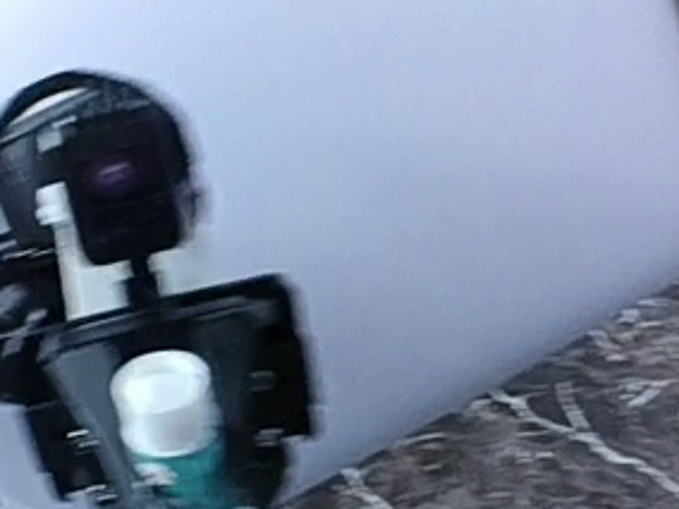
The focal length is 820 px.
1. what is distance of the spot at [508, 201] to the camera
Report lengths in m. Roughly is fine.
0.79 meters.
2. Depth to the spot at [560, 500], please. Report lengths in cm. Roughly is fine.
60 centimeters.
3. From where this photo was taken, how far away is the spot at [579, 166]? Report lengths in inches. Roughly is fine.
31 inches.
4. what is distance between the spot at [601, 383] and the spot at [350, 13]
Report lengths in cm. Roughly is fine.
40 centimeters.
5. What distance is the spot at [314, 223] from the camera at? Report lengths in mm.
746 millimeters.
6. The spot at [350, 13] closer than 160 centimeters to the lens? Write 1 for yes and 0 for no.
1
